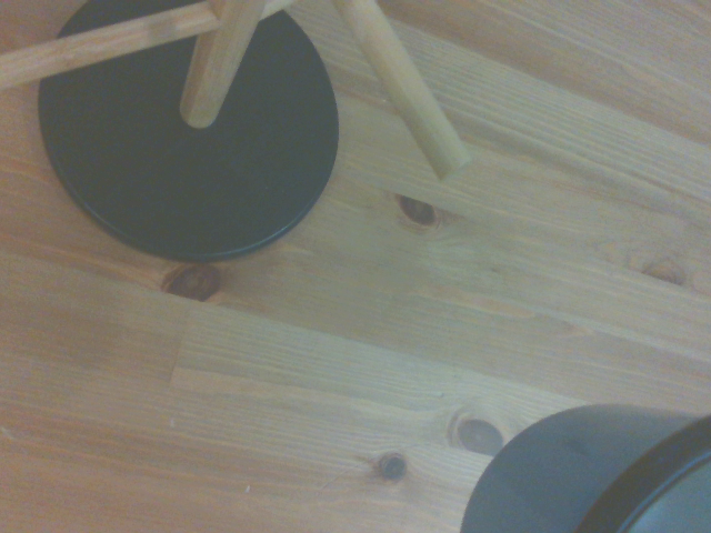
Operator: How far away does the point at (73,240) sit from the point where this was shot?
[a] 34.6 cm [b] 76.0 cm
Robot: [a] 34.6 cm
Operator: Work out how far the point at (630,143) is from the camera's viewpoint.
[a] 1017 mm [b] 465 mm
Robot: [b] 465 mm
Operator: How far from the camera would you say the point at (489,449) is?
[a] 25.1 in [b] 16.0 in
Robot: [b] 16.0 in
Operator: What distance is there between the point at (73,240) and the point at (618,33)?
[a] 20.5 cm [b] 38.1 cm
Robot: [b] 38.1 cm
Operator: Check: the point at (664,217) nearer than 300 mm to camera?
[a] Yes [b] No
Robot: [b] No
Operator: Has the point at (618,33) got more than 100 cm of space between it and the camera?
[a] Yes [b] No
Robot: [b] No
